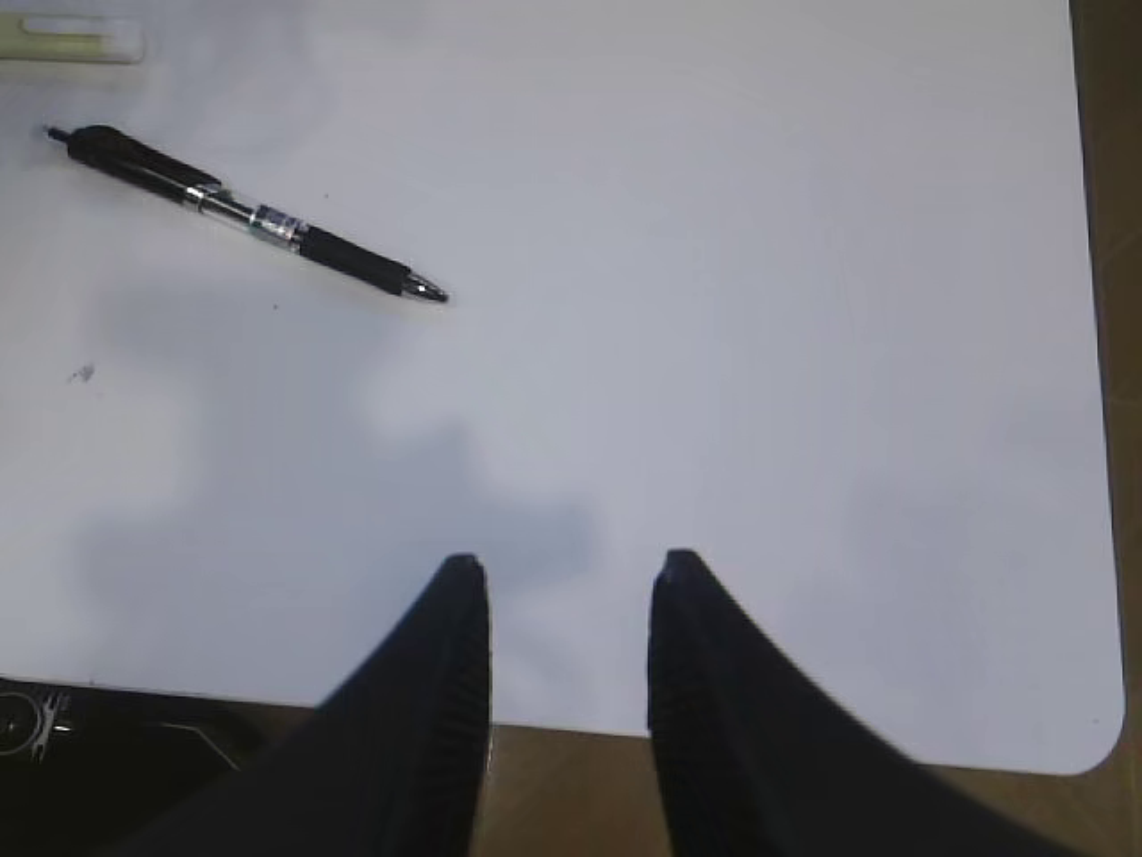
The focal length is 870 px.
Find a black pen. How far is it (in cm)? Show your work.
Pixel: (100, 147)
Edge pixels: (54, 127), (446, 294)
Apparent size = sqrt((446 - 54)^2 + (294 - 127)^2) = 426 px
Real size ≈ 14.9 cm
Depth = focal length * real size / apparent size = 870 * 14.9 / 426 = 30.4 cm
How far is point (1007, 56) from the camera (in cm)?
40.8
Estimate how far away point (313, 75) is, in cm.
33.6
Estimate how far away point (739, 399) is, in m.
0.34
